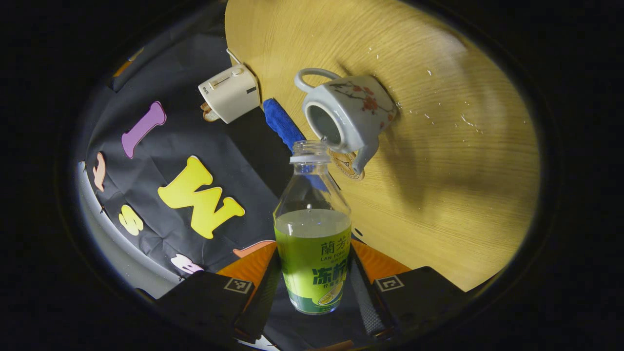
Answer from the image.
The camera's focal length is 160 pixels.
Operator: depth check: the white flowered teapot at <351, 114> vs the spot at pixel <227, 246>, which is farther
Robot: My answer is the spot at pixel <227, 246>.
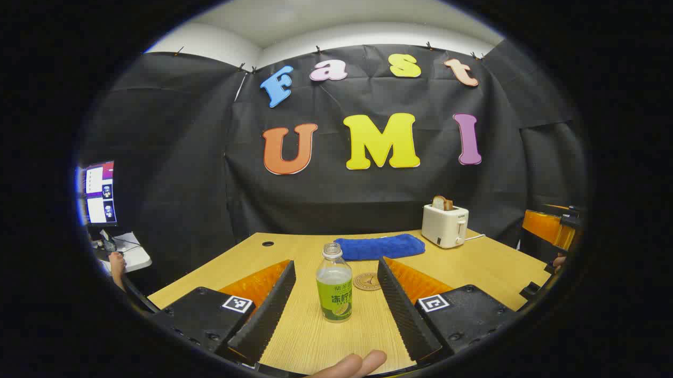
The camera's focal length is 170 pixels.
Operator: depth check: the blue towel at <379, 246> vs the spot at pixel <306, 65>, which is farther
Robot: My answer is the spot at pixel <306, 65>.
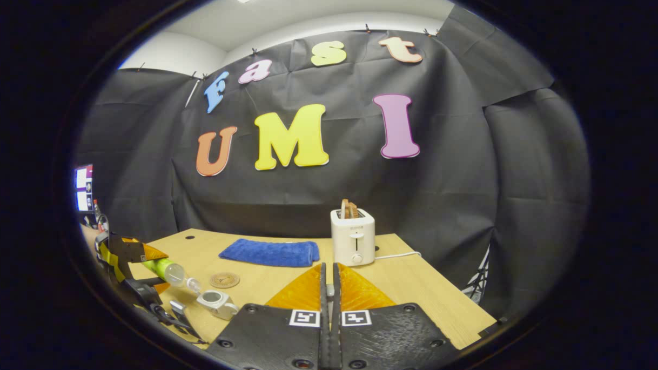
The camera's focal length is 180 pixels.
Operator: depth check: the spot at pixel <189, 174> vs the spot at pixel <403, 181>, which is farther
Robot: My answer is the spot at pixel <189, 174>.
